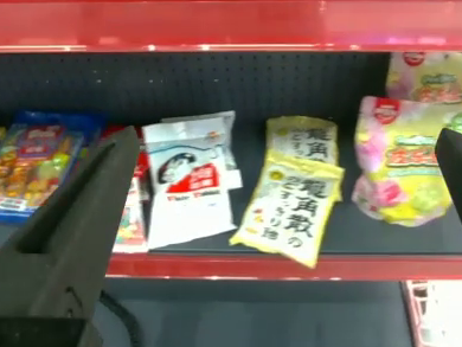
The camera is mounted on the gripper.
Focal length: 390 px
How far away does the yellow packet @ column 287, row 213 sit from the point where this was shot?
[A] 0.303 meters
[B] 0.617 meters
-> B
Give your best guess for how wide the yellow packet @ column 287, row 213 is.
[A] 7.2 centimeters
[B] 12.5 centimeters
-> B
